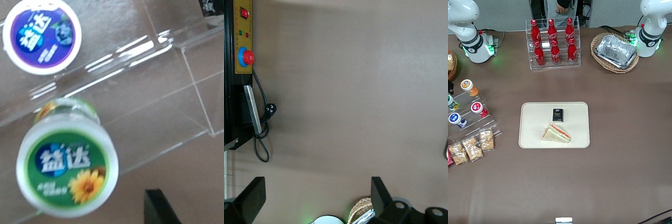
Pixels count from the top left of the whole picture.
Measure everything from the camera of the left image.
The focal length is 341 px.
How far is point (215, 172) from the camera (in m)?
0.422
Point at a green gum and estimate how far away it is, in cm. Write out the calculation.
Position in the image: (67, 166)
Edge pixels: (27, 132), (112, 192)
Span in the image = √((112 − 27)² + (192 − 132)²) = 104 px
Physical span ≈ 5.6 cm
Depth = focal length × physical span / span in the image = 341 × 5.6 / 104 = 18.4 cm
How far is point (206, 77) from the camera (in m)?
0.408
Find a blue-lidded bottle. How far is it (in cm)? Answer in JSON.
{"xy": [42, 35], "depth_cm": 23.7}
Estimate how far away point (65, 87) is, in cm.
40.7
